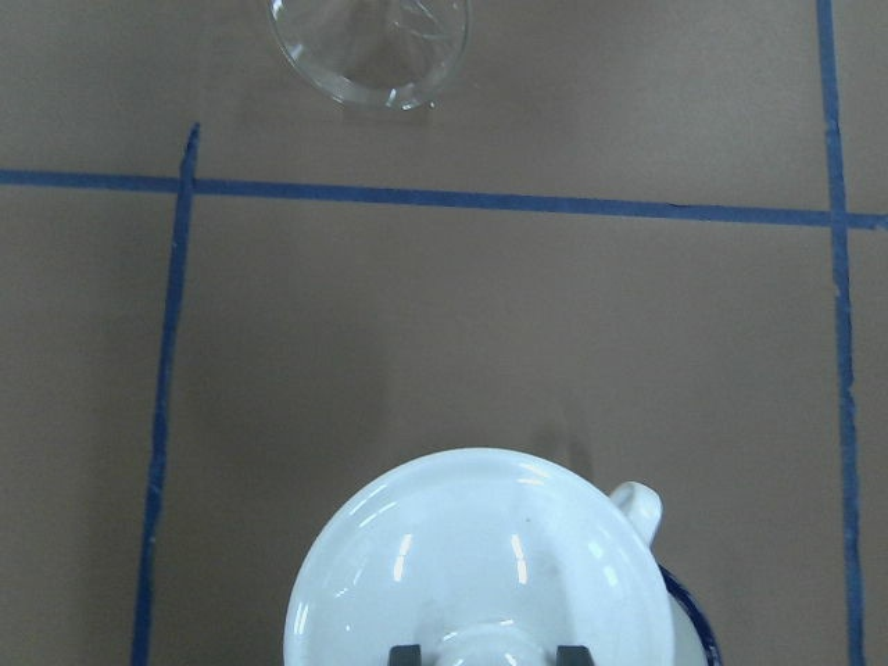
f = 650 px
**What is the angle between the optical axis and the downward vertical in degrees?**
9

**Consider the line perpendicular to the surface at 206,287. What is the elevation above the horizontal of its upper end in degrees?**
90

